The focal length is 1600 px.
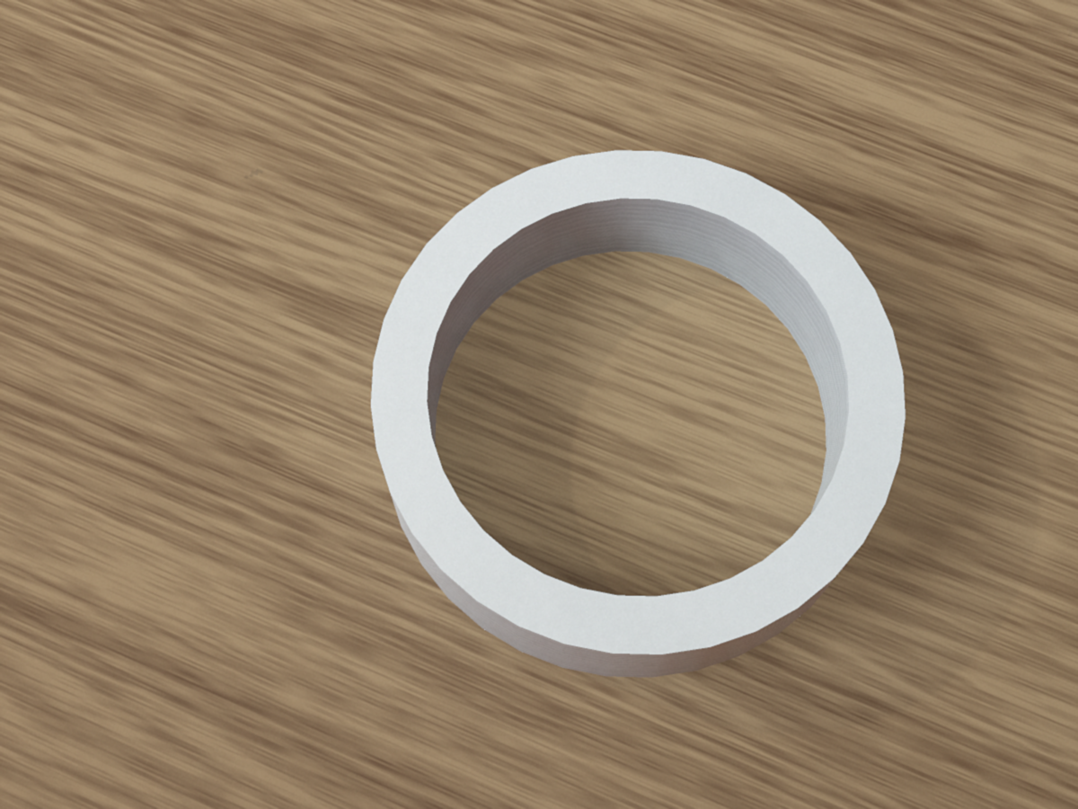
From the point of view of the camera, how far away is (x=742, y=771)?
29.0cm

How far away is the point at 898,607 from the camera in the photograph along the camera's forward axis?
11.80 inches

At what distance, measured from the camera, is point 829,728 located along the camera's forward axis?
292mm

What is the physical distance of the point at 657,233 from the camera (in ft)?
1.031

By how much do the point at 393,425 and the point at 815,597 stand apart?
0.266 feet

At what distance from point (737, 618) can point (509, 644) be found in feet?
0.150

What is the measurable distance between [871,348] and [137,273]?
0.477 feet

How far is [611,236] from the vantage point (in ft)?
1.038

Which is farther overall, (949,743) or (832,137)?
(832,137)

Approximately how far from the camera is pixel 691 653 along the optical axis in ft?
0.908

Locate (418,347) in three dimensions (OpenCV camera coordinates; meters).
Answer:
(-0.022, -0.010, 0.291)

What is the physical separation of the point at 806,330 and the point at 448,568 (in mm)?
85

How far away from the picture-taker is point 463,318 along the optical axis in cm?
30.9

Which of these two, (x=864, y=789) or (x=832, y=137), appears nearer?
(x=864, y=789)

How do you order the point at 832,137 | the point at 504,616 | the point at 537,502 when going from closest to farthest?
the point at 504,616 < the point at 537,502 < the point at 832,137

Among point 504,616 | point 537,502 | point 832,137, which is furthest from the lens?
point 832,137

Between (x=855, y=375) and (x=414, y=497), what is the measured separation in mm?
82

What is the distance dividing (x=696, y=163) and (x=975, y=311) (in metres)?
0.065

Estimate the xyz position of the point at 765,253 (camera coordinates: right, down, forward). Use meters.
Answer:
(0.043, -0.028, 0.302)

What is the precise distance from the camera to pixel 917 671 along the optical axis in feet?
0.970

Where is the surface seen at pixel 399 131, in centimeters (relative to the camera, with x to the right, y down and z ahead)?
(-2.9, -5.7, 33.2)

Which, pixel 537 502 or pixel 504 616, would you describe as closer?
pixel 504 616

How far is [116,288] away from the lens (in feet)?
1.052
